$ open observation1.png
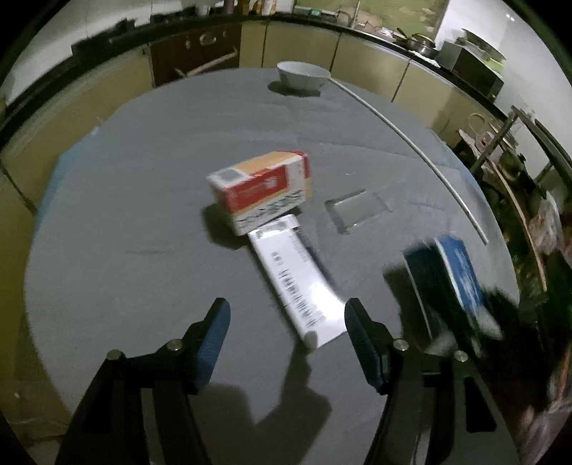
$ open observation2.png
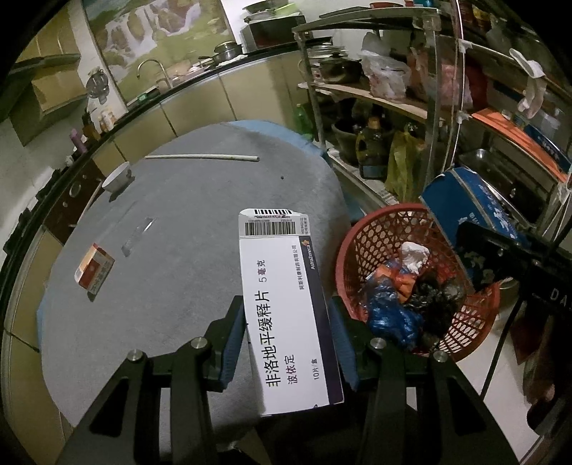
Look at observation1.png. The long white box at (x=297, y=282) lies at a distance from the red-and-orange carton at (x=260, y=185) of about 8 centimetres.
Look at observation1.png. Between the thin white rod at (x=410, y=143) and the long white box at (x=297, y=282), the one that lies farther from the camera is the thin white rod.
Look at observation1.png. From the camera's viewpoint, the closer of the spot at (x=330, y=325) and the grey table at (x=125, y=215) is the spot at (x=330, y=325).
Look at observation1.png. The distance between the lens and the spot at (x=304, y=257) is 18 centimetres.
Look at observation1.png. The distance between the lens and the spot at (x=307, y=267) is 18 centimetres.
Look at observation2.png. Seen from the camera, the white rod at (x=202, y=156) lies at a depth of 46 centimetres.
